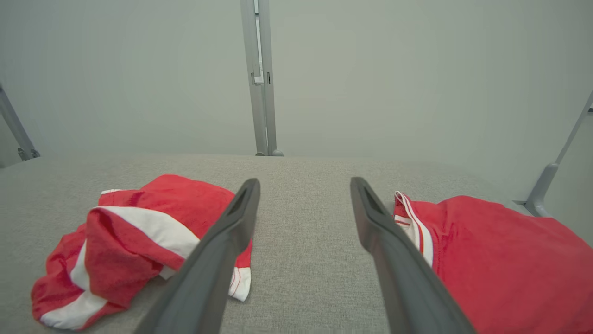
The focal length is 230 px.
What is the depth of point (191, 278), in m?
0.063
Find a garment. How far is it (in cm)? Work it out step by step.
Location: (147, 225)
Edge pixels: (87, 214), (156, 276)
Span in pixels = sqrt((156 - 87)^2 + (276 - 214)^2) = 93 px
True span ≈ 7.3 cm
Depth = focal length * true span / span in pixels = 230 * 7.3 / 93 = 18.1 cm
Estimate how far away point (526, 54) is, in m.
0.551
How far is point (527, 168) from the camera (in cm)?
71.9
